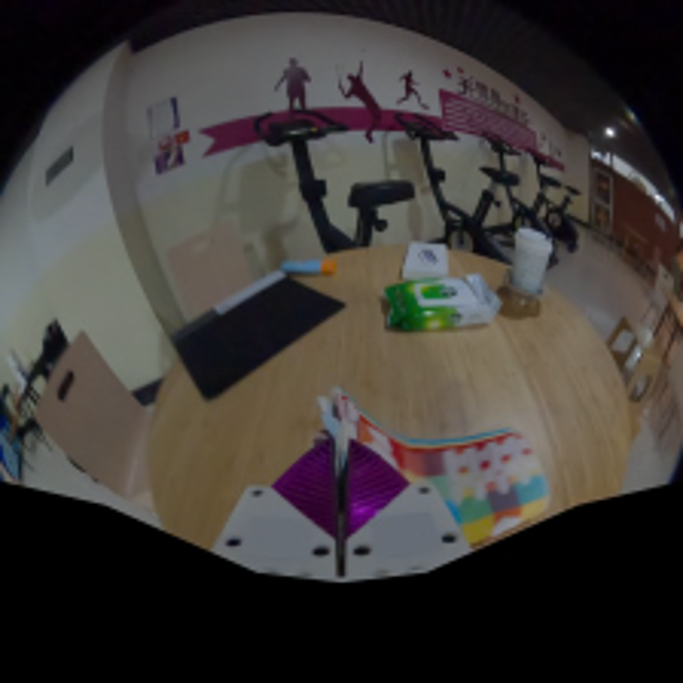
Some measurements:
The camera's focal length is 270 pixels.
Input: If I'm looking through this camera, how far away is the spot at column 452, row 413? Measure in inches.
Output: 12.6in or so.
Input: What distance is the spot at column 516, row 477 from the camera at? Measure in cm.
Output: Its depth is about 21.7cm.
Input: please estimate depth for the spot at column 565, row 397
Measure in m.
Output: Somewhere near 0.293m.
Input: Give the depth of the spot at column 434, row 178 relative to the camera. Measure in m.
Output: I'd estimate 1.761m.
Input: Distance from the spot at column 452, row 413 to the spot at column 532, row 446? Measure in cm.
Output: That's roughly 12.4cm.
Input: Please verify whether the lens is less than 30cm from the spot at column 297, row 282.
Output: no
